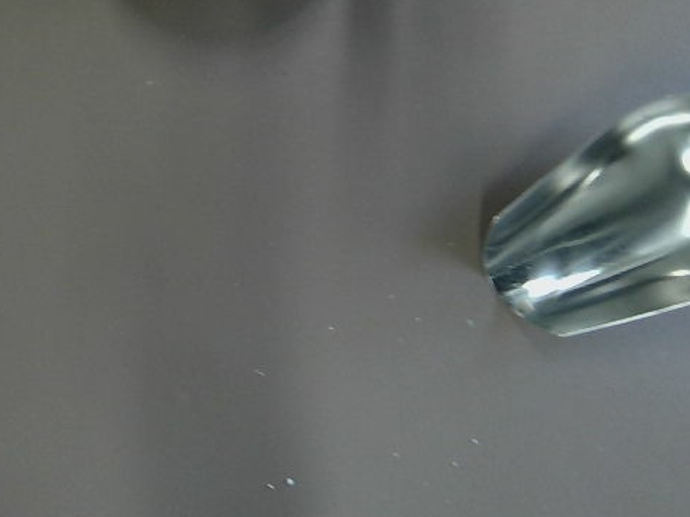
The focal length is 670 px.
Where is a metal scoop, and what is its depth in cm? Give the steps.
Position in the image: (612, 220)
Opposite edges: (591, 142), (638, 318)
Apparent size = √((638 - 591)² + (318 - 142)²) = 182 px
True size ≈ 9.3 cm
Distance from the camera = focal length × true size / apparent size = 670 × 9.3 / 182 = 34.2 cm
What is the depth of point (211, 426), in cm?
36.7
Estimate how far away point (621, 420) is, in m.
0.348
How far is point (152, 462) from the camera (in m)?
0.369
